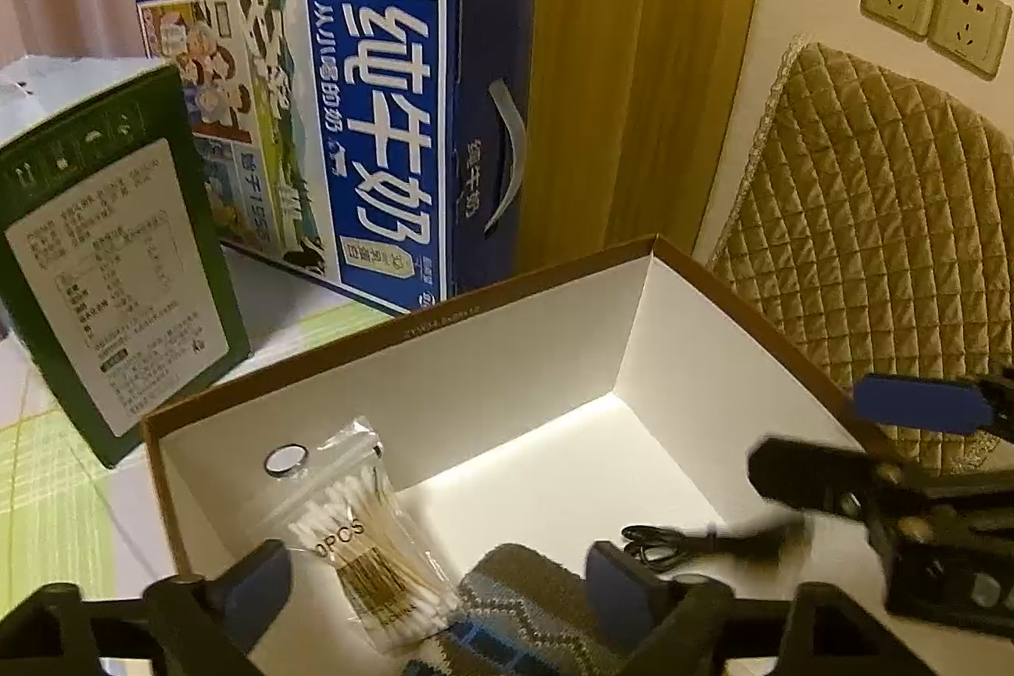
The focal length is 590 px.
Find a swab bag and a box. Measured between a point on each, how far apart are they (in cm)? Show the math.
Swab bag: pixel (370, 538), depth ~ 23.7 cm
Box: pixel (518, 374), depth ~ 28.7 cm
Offset across the image ~ 9.8 cm
Depth offset = 28.7 - 23.7 = 5.0 cm
Distance = sqrt(offset across the image**2 + depth offset**2) = sqrt(9.8**2 + 5.0**2) = 11.0 cm
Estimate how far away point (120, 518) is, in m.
0.297
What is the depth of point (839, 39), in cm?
43.4
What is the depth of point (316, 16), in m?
0.258
